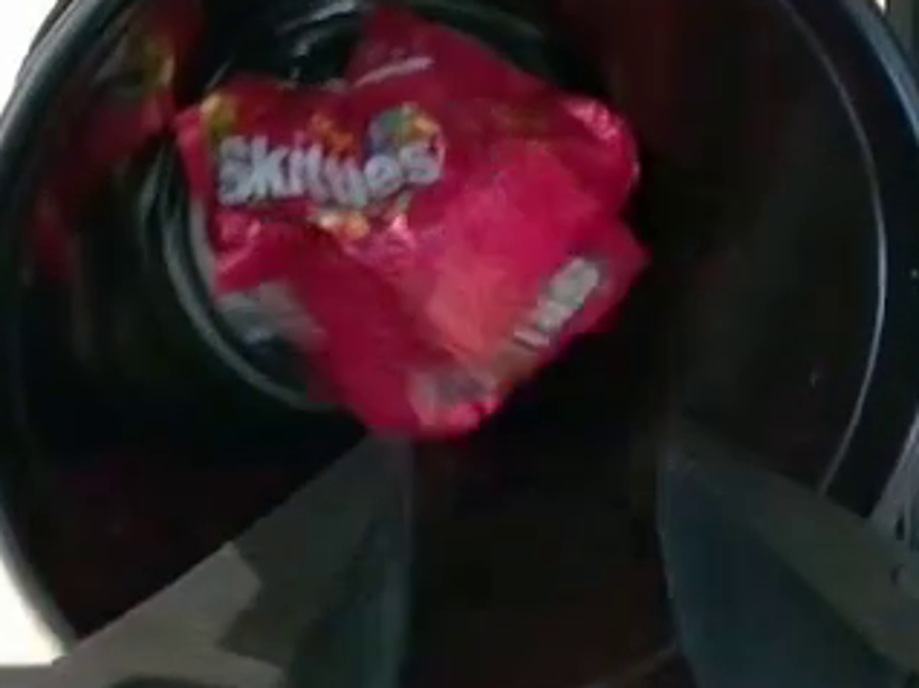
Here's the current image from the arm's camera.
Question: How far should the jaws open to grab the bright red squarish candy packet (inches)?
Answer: 3.3 in.

